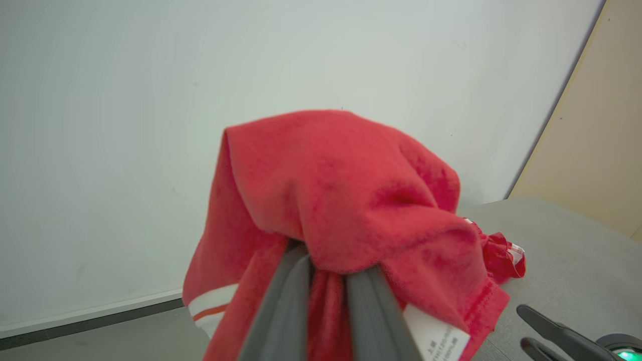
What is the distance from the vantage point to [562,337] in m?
0.182

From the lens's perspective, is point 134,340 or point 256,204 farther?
point 134,340

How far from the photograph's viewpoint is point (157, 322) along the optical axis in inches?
25.47

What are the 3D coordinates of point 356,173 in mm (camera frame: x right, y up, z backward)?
(10, 5, -74)

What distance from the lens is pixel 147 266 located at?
0.589m

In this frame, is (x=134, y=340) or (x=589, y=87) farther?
(x=589, y=87)

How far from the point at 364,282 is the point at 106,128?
56.9 centimetres

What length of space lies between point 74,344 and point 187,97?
0.654 meters

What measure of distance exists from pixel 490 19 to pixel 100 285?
1389 mm

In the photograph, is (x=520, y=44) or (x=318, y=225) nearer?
(x=318, y=225)

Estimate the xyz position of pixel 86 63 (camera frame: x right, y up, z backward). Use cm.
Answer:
(-39.6, 21.5, -38.3)

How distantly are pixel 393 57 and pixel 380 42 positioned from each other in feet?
0.217

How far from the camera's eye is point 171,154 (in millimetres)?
511

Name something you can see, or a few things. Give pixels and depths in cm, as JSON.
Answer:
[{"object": "red garment", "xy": [340, 200], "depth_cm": 7.2}]

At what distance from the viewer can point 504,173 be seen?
141.4cm

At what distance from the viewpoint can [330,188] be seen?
73mm

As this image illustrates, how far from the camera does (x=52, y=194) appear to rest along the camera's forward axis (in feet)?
1.415

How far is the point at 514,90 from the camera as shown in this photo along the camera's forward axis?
107.0cm
